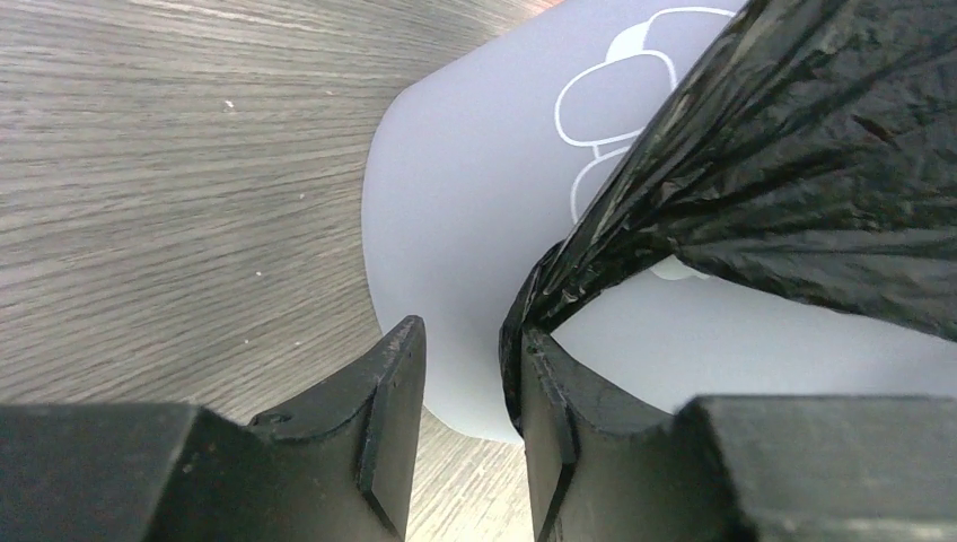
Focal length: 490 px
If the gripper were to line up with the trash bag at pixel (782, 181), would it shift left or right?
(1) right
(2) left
(1) right
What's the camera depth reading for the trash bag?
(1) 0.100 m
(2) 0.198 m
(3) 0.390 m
(1) 0.100 m
